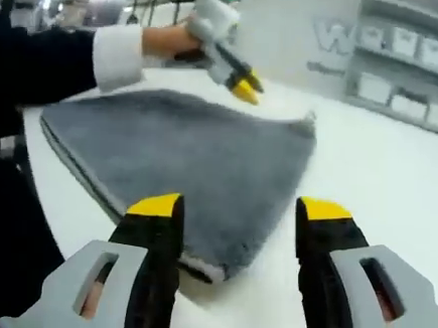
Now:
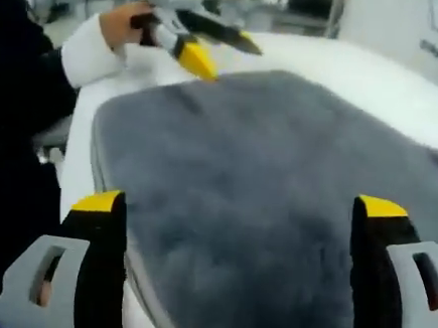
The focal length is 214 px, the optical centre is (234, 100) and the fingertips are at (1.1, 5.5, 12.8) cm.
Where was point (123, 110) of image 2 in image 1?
[63, 113]
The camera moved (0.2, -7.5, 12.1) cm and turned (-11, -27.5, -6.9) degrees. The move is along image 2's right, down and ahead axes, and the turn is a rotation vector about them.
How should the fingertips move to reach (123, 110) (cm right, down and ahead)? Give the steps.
In image 1: (63, 113)
Lens distortion: too large to triangulate
Depth by eye ≈ 19.0 cm
Right of the camera ≈ -11.0 cm
Down from the camera ≈ 0.9 cm
Offset = (right, down, depth) − fingertips = (-11.0, 0.9, 19.0) − (1.1, 5.5, 12.8) = (-12.1, -4.6, 6.2) cm
Between the fingers? no
